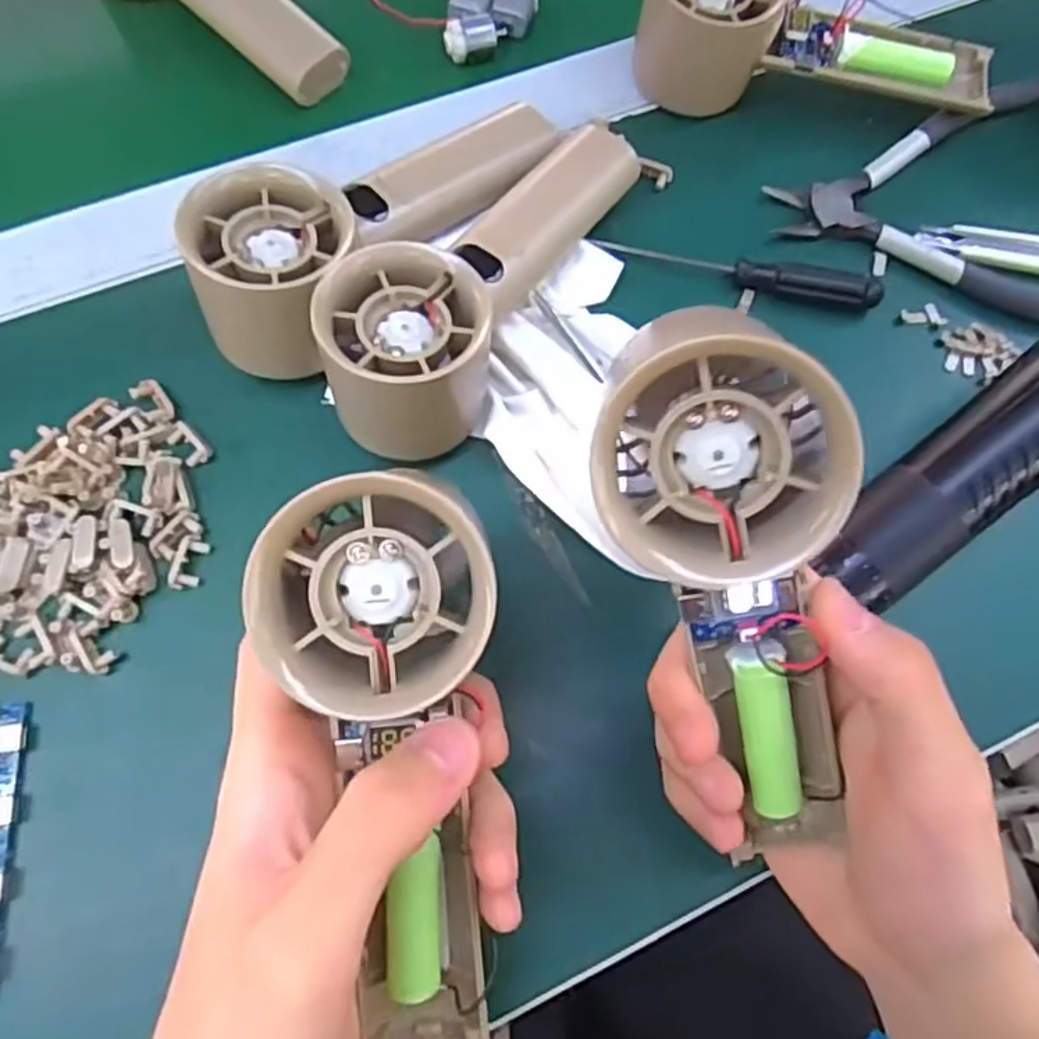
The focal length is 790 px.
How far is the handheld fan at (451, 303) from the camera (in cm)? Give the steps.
Opposite edges: (599, 125), (381, 459)
Real size parallel to the image plane ≈ 15.1 cm
Size in the image = √((599 - 381)² + (459 - 125)²) = 399 px
Depth = focal length × real size / size in the image = 790 × 15.1 / 399 = 29.9 cm
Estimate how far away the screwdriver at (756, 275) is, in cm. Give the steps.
Opposite edges: (592, 243), (884, 290)
Real size parallel to the image plane ≈ 12.3 cm
Size in the image = √((884 - 592)² + (290 - 243)²) = 296 px
Depth = focal length × real size / size in the image = 790 × 12.3 / 296 = 32.8 cm
